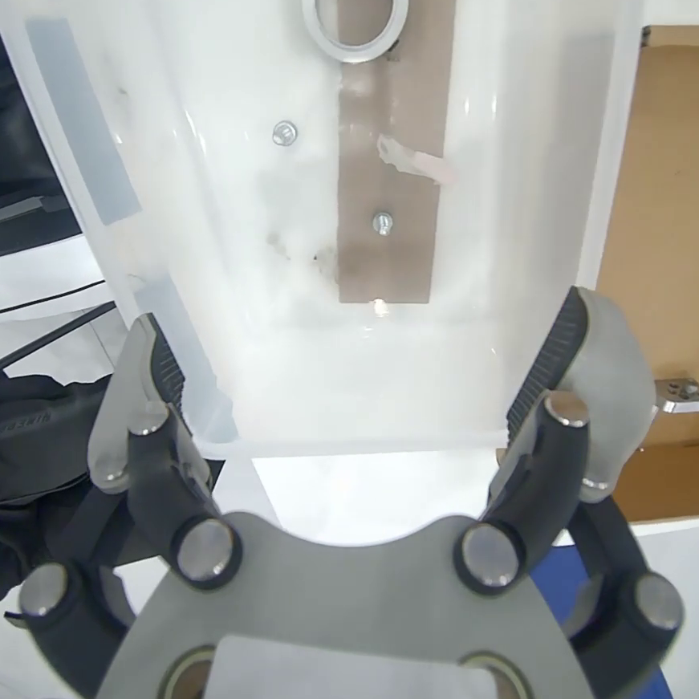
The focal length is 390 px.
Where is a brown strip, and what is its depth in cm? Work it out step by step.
Position in the image: (396, 96)
Endpoints: (339, 98), (447, 98)
Apparent size = 447 − 339 = 108 px
True size ≈ 5.7 cm
Depth = focal length × true size ÷ apparent size = 390 × 5.7 ÷ 108 = 20.6 cm
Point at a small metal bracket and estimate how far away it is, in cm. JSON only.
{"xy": [674, 393], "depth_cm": 28.4}
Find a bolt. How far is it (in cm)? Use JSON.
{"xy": [286, 132], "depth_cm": 21.3}
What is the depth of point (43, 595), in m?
0.060
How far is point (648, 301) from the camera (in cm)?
25.9
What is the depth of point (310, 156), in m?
0.220
